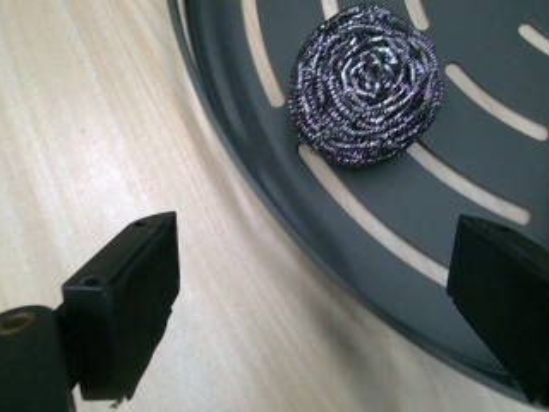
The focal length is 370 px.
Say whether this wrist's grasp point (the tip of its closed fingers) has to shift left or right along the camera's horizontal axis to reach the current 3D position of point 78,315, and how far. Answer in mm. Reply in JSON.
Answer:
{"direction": "left", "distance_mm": 43}

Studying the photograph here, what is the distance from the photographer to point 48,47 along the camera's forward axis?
19.4cm

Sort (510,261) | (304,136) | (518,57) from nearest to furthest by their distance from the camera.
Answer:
(510,261) → (304,136) → (518,57)

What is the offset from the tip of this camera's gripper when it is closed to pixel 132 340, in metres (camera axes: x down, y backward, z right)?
(0.019, 0.041, -0.037)

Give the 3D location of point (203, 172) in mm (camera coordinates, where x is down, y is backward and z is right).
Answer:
(-16, -180, -34)

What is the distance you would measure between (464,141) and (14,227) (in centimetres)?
22.0

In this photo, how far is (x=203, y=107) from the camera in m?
0.18

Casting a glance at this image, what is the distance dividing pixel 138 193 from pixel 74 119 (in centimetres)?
5.2

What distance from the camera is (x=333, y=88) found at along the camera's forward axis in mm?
142

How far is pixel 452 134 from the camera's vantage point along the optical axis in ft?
0.57

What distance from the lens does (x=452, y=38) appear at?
181 mm

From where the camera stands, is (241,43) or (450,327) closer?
(450,327)

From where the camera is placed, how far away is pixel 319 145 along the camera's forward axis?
150 mm

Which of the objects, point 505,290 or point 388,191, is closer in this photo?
point 505,290

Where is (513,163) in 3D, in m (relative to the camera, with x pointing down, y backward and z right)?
(-0.019, -0.171, 0.111)

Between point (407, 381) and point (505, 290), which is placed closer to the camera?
point (505, 290)

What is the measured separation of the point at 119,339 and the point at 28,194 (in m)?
0.15

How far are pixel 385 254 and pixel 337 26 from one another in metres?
0.10

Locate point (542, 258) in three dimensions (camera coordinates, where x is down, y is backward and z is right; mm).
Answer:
(10, -72, 53)

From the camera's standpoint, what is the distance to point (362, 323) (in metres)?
0.17

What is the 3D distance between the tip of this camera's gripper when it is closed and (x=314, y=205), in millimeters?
63

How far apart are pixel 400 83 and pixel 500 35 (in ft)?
0.27

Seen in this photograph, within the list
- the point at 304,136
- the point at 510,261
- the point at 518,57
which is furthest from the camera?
the point at 518,57

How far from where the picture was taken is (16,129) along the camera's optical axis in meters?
0.19

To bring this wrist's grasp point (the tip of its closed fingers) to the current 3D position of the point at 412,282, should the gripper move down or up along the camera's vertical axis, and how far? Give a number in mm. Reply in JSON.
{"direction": "down", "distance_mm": 28}

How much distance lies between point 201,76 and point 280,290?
10.9 cm

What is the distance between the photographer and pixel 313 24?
0.610 ft
